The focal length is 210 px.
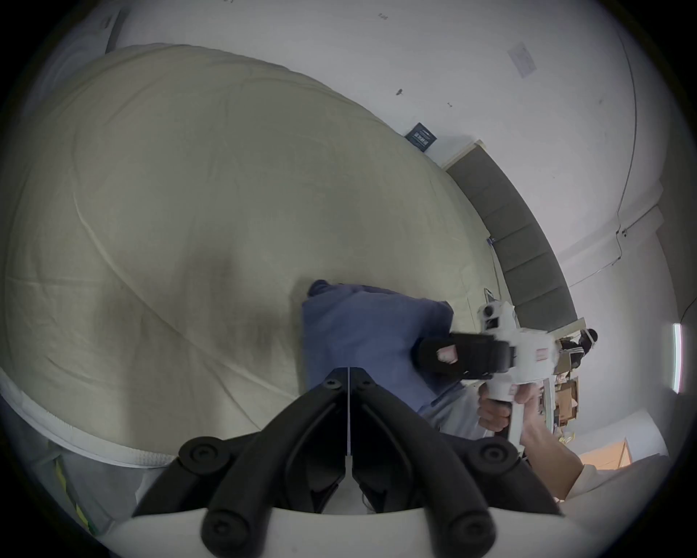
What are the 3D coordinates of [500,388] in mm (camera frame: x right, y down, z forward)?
(184, 131, 183)

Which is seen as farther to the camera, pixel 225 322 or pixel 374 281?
pixel 374 281

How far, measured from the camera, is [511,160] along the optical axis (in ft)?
3.61

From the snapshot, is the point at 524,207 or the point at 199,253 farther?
the point at 524,207

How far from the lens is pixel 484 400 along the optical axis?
0.20 meters

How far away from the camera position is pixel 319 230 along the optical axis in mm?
259

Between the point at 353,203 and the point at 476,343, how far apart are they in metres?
0.27

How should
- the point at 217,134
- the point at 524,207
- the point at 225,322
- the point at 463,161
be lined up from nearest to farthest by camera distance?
1. the point at 225,322
2. the point at 217,134
3. the point at 524,207
4. the point at 463,161

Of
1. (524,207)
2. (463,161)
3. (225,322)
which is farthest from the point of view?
(463,161)

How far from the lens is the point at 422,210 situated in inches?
19.91

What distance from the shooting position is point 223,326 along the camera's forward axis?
14.9 cm

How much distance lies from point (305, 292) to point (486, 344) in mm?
196

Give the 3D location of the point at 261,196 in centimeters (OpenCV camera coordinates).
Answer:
(-10.6, -10.1, 22.3)

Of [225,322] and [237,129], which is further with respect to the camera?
[237,129]

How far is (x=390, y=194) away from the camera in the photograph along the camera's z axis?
0.43 meters

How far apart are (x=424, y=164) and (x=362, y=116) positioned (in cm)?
35.7

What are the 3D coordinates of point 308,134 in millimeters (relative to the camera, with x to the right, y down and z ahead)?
(-80, -290, 342)

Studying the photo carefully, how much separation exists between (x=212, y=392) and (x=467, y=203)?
1.20 metres

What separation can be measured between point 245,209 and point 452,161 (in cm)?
141.0

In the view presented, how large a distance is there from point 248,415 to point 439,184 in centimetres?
96.1

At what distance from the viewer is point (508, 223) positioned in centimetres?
80.0

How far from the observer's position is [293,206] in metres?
0.25

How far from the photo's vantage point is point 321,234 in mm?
258
